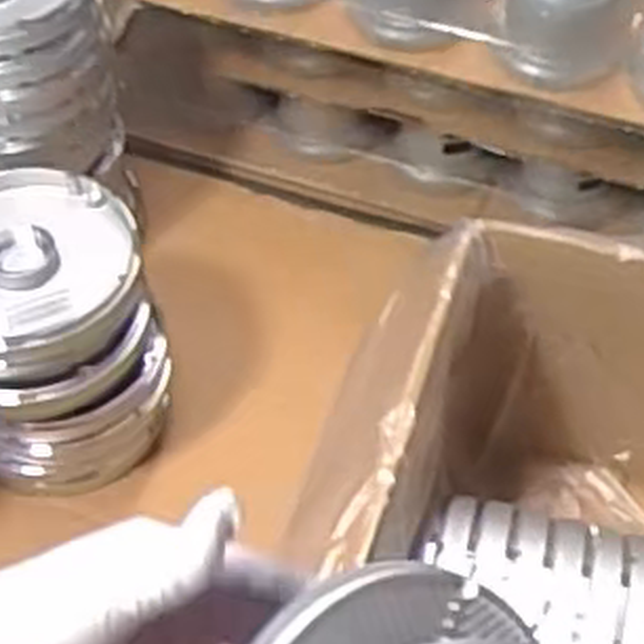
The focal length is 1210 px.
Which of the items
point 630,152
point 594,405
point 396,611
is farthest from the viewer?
point 630,152

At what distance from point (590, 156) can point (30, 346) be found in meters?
0.441

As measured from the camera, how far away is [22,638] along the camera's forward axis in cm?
44.4

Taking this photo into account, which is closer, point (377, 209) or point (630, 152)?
point (630, 152)

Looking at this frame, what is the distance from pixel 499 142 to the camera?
920 millimetres

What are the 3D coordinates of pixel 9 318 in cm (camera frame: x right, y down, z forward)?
(-18.0, -0.2, 70.4)

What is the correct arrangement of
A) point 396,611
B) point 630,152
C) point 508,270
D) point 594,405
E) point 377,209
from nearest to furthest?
point 396,611 < point 508,270 < point 594,405 < point 630,152 < point 377,209

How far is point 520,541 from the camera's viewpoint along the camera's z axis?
650 millimetres

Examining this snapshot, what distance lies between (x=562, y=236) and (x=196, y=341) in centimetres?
35.6

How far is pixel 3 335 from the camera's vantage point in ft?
2.272

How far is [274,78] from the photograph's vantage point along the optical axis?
0.941 m

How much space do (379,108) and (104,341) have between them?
0.330 metres

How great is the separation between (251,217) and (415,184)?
135 mm

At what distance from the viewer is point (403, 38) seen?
82.2 centimetres

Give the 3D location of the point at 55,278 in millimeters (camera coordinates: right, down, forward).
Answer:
(-159, -26, 725)

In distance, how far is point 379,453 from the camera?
595mm

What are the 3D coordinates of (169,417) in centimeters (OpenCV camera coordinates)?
(-11.3, 7.1, 90.7)

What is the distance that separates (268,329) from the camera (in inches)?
36.06

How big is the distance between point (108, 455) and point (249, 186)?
0.296 m

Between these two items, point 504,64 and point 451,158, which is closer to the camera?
point 504,64

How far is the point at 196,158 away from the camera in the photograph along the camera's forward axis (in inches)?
39.74

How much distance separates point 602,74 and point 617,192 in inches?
5.40

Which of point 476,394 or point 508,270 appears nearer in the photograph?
point 508,270
